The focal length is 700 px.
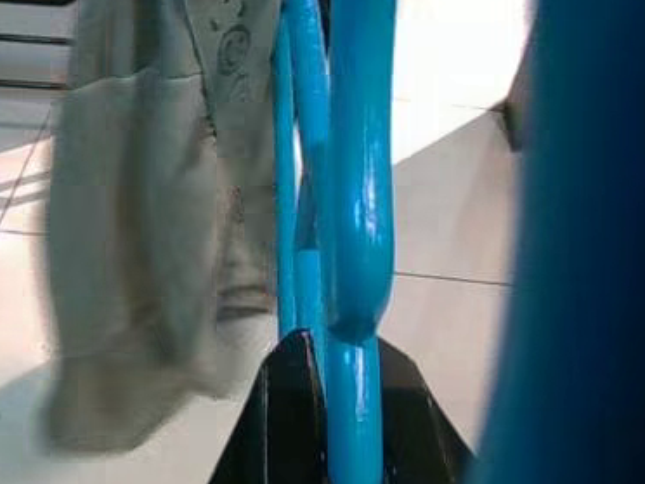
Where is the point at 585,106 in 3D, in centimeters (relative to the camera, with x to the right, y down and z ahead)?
(2.1, -1.1, 5.8)

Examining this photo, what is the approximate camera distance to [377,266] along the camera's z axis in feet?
0.23

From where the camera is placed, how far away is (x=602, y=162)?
5.8 centimetres

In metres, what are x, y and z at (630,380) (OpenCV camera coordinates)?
(0.025, 0.011, 0.058)

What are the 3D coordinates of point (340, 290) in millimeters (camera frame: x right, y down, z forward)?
(2, 5, 70)

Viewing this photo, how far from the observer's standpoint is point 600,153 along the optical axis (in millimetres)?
58

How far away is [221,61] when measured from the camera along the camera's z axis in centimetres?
17.3

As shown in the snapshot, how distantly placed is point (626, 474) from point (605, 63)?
1.31 inches

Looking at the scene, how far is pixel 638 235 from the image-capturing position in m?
0.06

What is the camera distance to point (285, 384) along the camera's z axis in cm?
7.9

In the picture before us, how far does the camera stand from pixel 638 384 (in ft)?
0.19

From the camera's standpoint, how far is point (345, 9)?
74mm

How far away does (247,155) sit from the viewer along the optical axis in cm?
18.4
